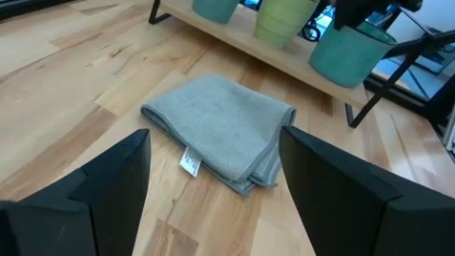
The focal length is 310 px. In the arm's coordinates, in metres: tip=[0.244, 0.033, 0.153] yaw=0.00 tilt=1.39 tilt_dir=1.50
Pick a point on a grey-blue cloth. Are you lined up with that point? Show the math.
Grey-blue cloth: at (218, 117)
Going straight down, the gripper lands: below the image
Gap right in the image ≈ 0.085 m
Gap up in the image ≈ 0.226 m
Image right, in the arm's axes = (cos(yaw), sin(yaw)) = (cos(0.00), sin(0.00)) = (1.000, 0.000)
Image up, in the arm's axes = (-sin(yaw), cos(yaw)) = (0.000, 1.000)
Move = gap right * image right + gap up * image up = 0.085 * (1.000, 0.000) + 0.226 * (0.000, 1.000) = (0.085, 0.226) m
Target = tip + move = (0.244, 0.033) + (0.085, 0.226) = (0.329, 0.259) m
Length of the move = sqrt(0.085^2 + 0.226^2) = 0.241 m
Lined up (within 0.02 m)? 0.241 >= 0.02, so no
